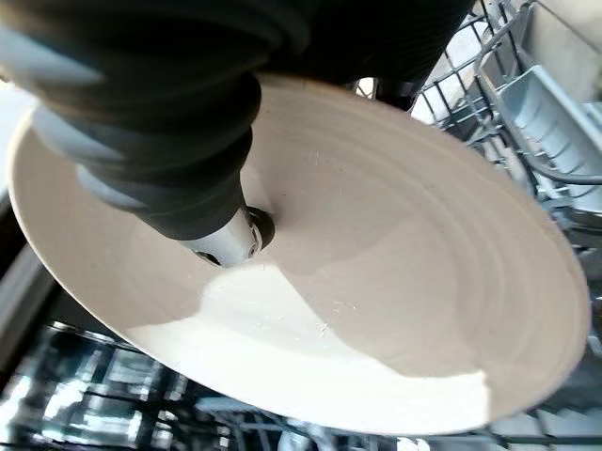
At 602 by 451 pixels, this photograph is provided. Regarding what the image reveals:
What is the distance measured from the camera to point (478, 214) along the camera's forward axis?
0.255 ft

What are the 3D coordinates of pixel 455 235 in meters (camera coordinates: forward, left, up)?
(0.089, -0.050, 0.001)

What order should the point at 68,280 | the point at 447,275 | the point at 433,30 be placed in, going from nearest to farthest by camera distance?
the point at 433,30 < the point at 447,275 < the point at 68,280

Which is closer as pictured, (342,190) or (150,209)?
(150,209)

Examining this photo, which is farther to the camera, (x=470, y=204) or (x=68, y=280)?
(x=68, y=280)

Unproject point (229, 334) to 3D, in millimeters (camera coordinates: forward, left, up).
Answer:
(193, 37, -61)

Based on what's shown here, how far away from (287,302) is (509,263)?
108 mm

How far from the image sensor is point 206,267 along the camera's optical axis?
16.5cm

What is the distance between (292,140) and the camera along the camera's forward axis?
0.079 meters

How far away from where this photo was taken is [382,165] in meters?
0.076

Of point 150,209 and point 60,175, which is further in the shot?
point 60,175

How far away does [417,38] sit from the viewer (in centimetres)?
7.3

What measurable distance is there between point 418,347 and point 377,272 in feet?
0.186

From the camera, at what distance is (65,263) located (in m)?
0.141

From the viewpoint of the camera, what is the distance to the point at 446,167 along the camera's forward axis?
69 millimetres

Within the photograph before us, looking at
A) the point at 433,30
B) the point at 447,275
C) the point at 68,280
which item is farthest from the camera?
the point at 68,280

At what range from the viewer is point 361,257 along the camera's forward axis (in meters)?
0.120

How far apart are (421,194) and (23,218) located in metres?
0.145

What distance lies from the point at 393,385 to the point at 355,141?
0.492 ft

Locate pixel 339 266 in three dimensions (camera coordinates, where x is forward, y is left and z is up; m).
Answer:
(0.131, -0.023, -0.012)

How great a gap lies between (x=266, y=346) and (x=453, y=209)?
5.89 inches

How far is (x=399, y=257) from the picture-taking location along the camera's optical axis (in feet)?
0.360
